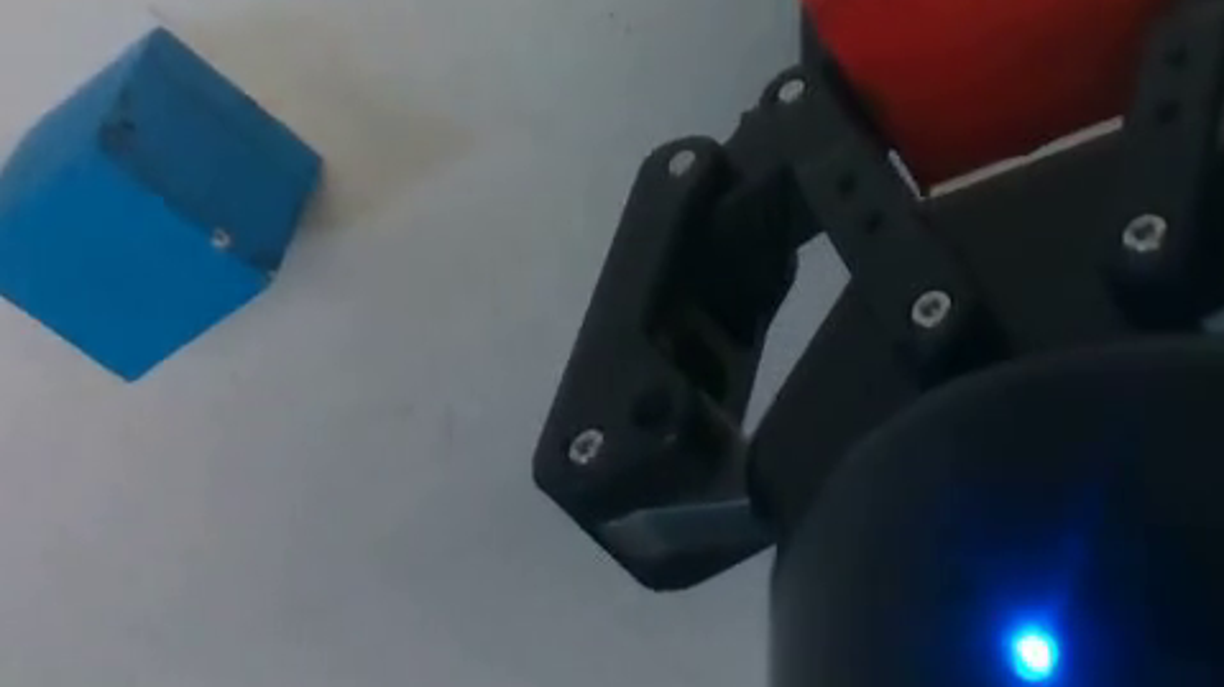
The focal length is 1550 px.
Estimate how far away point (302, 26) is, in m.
0.367
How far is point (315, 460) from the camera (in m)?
0.449
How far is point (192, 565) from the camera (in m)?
0.472
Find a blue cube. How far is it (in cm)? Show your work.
Position in the image: (157, 197)
Edges: (52, 325), (242, 94)
Apparent span = sqrt((242 - 52)^2 + (325 - 94)^2) = 299 px
Physical span: about 6.6 cm
Distance from the camera = focal length * physical span / apparent span = 1550 * 6.6 / 299 = 34.2 cm
